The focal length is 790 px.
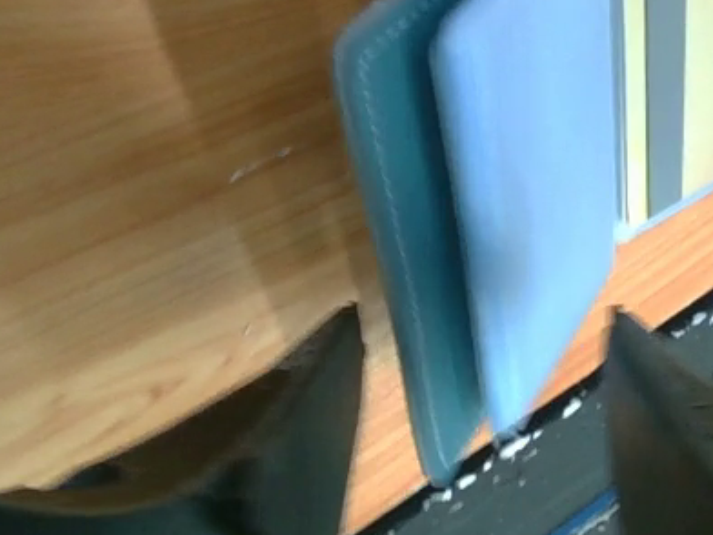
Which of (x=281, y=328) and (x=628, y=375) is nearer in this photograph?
(x=628, y=375)

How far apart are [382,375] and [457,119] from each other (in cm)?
9.7

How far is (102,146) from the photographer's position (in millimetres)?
139

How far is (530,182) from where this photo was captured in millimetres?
137

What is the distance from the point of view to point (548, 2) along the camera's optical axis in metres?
0.125

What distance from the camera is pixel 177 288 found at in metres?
0.159

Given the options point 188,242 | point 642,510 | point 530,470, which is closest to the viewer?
point 642,510

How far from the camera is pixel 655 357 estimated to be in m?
0.113

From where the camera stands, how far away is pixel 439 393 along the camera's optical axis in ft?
0.493

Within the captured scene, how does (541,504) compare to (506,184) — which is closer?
(506,184)

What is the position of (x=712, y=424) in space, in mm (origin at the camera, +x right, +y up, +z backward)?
(42, -19, -88)

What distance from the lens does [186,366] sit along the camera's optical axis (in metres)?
0.169

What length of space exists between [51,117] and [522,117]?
75 mm

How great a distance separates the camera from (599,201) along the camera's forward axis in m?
0.170

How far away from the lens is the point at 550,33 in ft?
0.421

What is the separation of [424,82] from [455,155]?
12 mm

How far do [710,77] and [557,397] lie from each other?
0.357 ft

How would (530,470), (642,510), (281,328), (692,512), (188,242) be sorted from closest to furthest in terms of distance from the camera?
1. (692,512)
2. (642,510)
3. (188,242)
4. (281,328)
5. (530,470)

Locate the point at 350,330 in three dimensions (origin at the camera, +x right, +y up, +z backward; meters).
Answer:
(-0.001, -0.010, -0.133)

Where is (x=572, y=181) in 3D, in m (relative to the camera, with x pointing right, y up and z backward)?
(0.043, 0.017, -0.153)

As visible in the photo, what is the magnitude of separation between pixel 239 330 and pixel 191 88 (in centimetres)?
5.4

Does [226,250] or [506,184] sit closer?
[506,184]

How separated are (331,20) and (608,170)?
0.228 ft
